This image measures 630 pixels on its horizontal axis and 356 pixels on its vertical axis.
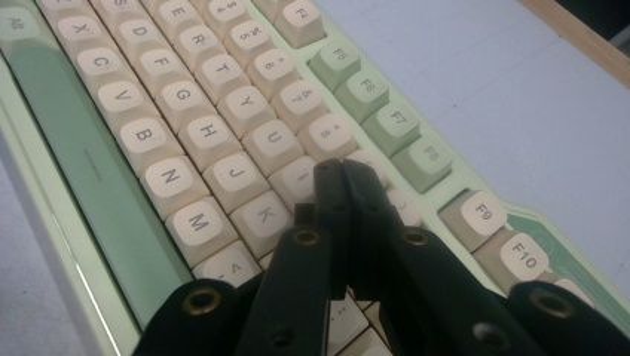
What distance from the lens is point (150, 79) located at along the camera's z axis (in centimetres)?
12.3

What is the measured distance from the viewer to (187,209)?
102 mm

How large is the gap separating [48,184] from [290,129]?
0.273 ft

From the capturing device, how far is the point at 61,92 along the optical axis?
0.374 feet

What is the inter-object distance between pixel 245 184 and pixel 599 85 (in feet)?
0.91

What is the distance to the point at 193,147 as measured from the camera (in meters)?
0.11

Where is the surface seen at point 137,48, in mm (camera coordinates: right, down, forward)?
(-70, -52, 128)

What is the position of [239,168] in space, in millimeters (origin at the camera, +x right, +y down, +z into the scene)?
(-26, -3, 112)

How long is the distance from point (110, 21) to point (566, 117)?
26.6 centimetres

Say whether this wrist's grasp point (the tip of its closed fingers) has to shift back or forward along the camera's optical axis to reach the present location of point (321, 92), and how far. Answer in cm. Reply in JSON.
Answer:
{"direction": "forward", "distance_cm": 2.3}

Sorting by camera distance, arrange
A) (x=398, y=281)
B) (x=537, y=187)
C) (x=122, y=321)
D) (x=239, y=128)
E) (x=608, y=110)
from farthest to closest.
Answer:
(x=608, y=110)
(x=537, y=187)
(x=239, y=128)
(x=122, y=321)
(x=398, y=281)

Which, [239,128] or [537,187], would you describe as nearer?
[239,128]

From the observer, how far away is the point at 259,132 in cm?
11.9

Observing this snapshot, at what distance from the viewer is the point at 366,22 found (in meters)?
0.21

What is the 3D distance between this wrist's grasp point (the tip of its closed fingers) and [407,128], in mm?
40

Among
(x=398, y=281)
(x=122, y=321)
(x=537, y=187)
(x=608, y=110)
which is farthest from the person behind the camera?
(x=608, y=110)

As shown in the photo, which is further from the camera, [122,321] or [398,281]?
[122,321]

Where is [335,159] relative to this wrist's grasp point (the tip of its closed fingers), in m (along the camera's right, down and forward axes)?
(-0.001, -0.013, 0.006)

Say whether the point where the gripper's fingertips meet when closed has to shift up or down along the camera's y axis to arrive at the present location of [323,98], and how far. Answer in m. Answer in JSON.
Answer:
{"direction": "up", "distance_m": 0.039}

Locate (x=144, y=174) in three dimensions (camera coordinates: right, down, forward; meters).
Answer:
(-0.055, -0.001, 0.105)

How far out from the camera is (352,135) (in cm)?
12.6

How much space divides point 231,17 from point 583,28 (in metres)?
0.35

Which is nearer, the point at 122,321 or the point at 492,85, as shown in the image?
the point at 122,321

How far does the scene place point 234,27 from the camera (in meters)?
0.14

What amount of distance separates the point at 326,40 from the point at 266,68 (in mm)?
36

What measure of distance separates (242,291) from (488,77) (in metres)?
0.22

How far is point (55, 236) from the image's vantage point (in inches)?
3.96
